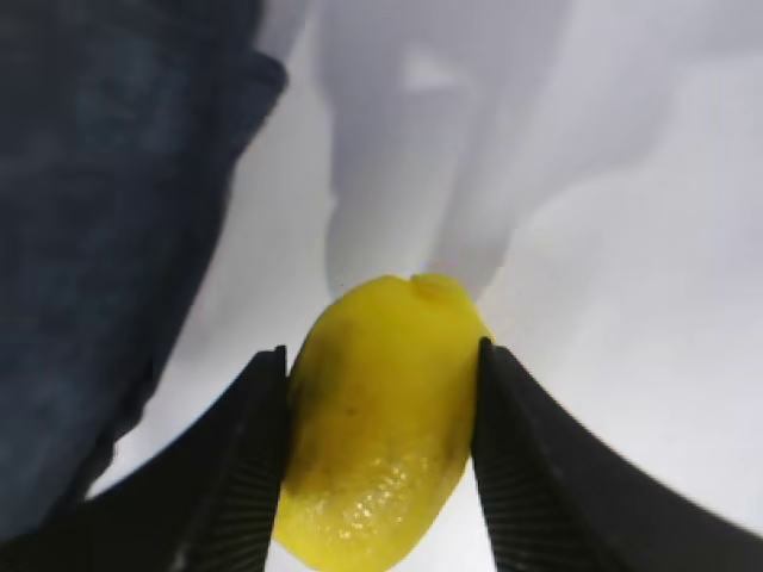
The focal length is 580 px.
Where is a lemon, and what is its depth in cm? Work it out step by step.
Position in the image: (382, 430)
Opposite edges: (293, 410), (471, 437)
Apparent span = sqrt((471 - 293)^2 + (437 - 410)^2) = 180 px
True span: about 3.5 cm
Distance from the camera = focal length * true span / apparent span = 580 * 3.5 / 180 = 11.3 cm
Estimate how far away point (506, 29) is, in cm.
15.5
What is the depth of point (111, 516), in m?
0.066
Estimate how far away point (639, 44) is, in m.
0.148
